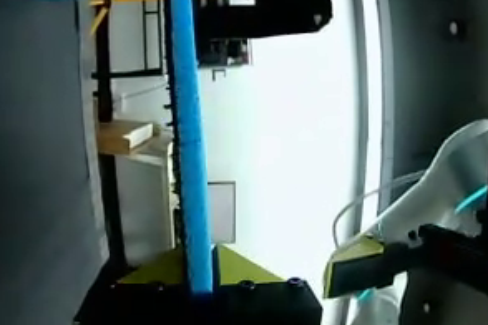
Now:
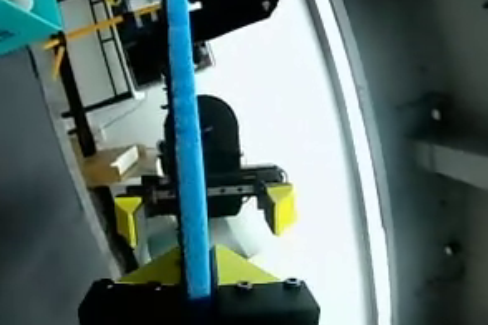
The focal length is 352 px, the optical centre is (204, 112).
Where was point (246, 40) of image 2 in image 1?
[289, 49]
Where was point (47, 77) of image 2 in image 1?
[85, 33]
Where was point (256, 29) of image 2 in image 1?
[302, 40]
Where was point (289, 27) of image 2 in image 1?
[334, 48]
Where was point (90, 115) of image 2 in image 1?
[115, 82]
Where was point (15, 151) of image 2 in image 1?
[36, 102]
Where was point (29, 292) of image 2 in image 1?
[12, 253]
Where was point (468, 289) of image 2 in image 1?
out of view
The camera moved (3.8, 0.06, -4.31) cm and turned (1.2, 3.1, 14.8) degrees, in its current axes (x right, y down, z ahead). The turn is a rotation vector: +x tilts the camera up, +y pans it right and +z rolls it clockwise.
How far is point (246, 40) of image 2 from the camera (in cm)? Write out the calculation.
Same point in image 1: (289, 49)
Lens distortion: small
With the camera's turn undone = (289, 49) rotated by (-1.2, -3.1, -14.8) degrees = (251, 40)
Shift in x = 251 - 246 = 5 px, too small to triangulate
Depth ≈ 321.6 cm
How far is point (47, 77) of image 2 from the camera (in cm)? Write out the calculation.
Same point in image 1: (85, 33)
Lens distortion: too large to triangulate
Depth ≈ 89.0 cm
